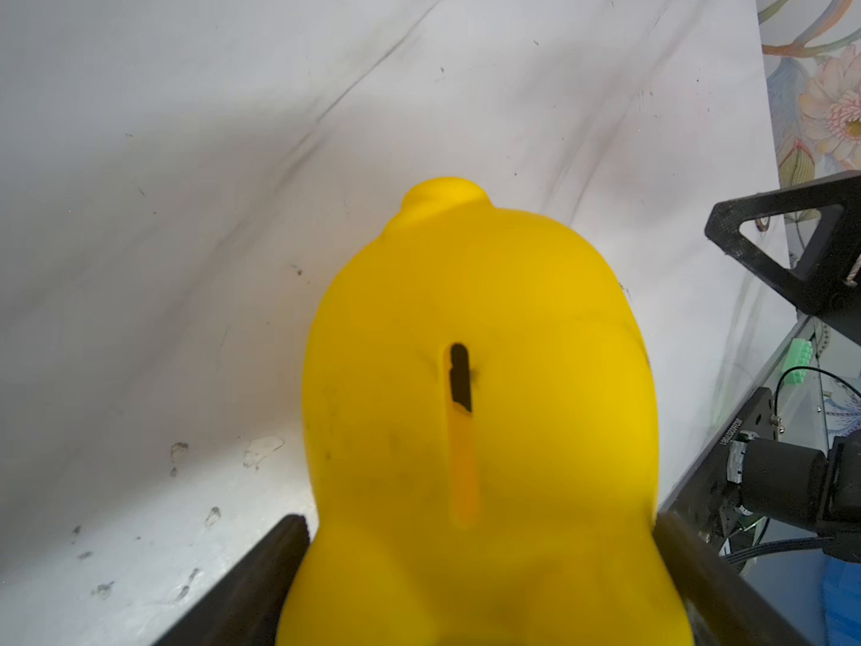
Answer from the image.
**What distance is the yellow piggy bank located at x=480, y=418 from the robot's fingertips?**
That's about 3.8 cm.

